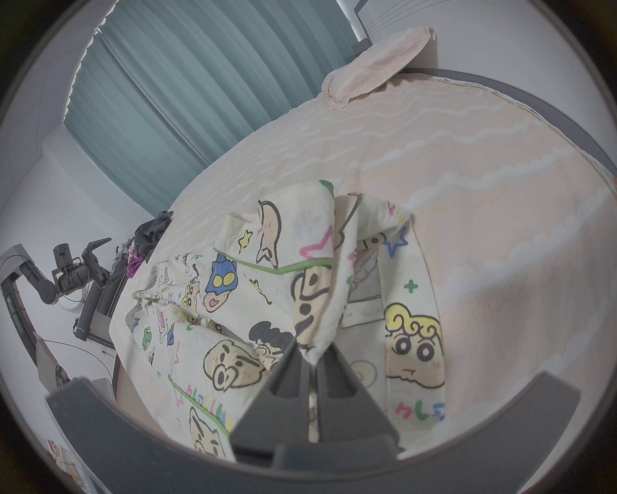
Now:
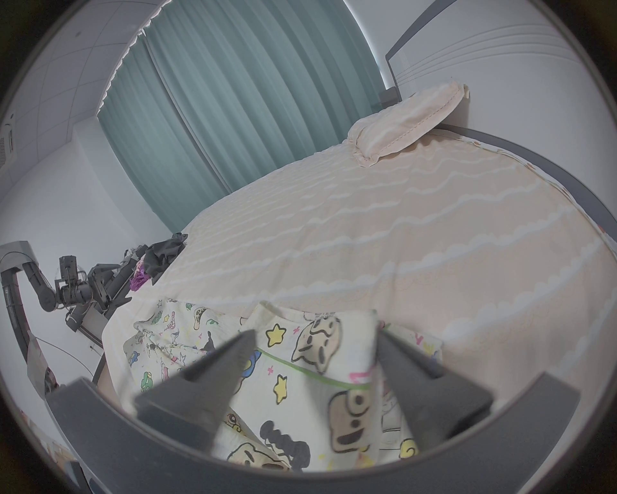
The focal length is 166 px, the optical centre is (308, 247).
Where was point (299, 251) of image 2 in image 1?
[275, 180]
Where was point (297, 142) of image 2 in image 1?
[273, 105]
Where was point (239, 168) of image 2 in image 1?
[215, 139]
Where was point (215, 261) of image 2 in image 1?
[201, 216]
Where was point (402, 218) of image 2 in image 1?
[366, 135]
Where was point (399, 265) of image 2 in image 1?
[363, 163]
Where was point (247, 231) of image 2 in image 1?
[228, 184]
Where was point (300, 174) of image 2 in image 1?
[276, 129]
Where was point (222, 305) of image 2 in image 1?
[208, 243]
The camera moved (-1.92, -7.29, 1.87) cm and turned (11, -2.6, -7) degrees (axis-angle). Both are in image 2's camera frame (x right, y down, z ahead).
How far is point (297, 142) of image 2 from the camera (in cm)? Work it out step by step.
In image 1: (273, 105)
Lens distortion: too large to triangulate
Estimated depth ≈ 128.3 cm
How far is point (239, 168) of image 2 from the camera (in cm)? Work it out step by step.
In image 1: (215, 139)
Lens distortion: too large to triangulate
Estimated depth ≈ 147.6 cm
